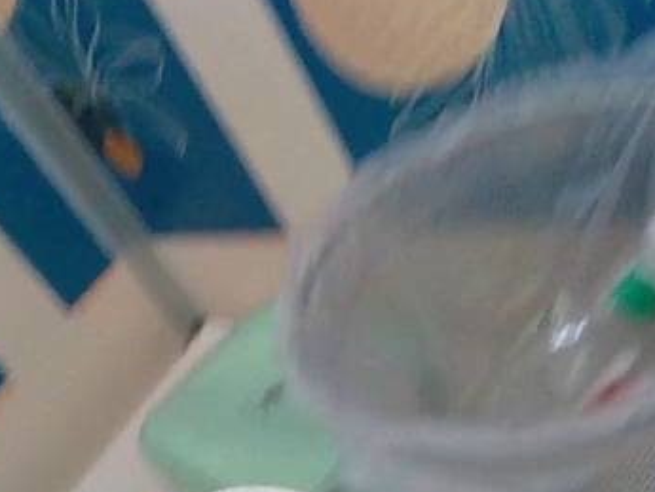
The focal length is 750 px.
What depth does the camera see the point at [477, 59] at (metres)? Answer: 0.560 metres.
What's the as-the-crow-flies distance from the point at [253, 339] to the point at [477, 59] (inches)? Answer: 14.0 inches.
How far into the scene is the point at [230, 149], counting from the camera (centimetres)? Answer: 76.8 centimetres.
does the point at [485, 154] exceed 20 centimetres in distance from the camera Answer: Yes.
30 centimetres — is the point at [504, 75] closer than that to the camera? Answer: No.
